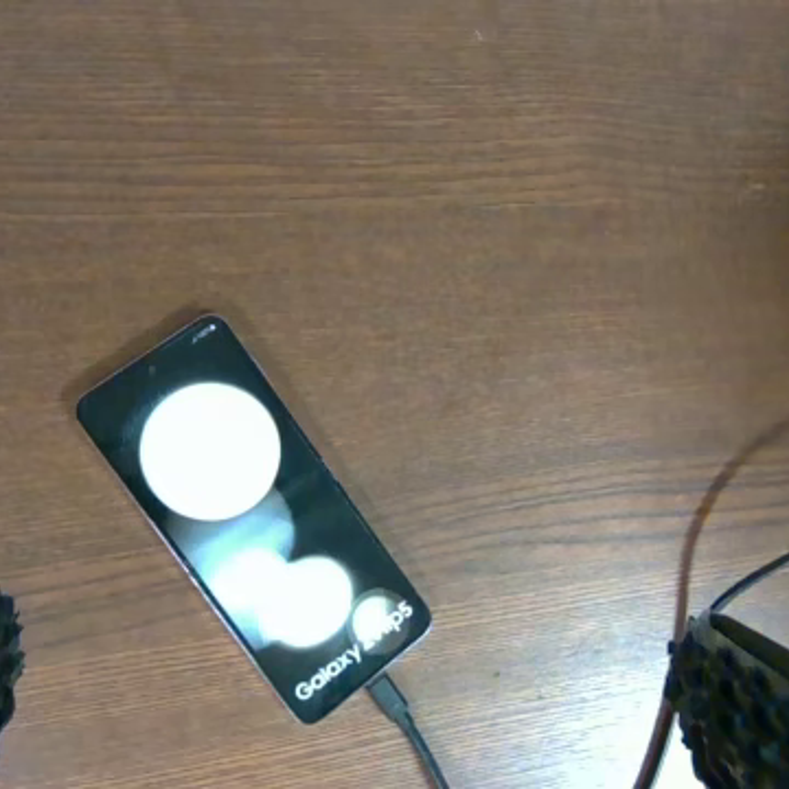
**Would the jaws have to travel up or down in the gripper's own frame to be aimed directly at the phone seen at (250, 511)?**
down

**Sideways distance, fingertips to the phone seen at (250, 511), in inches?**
1.8 inches to the left

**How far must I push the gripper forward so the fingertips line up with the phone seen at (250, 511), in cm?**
17.0 centimetres

